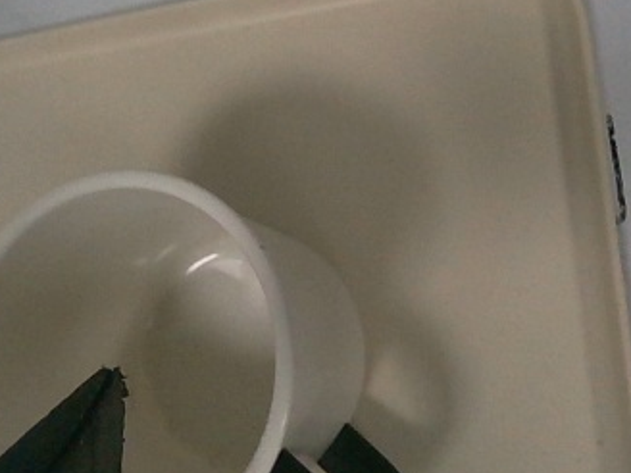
Where in the image do you see the mug, and how far from the camera (in cm)? Answer 'unknown' if you can't see it.

<141, 354>, 27.7 cm

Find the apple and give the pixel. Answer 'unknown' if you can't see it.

unknown

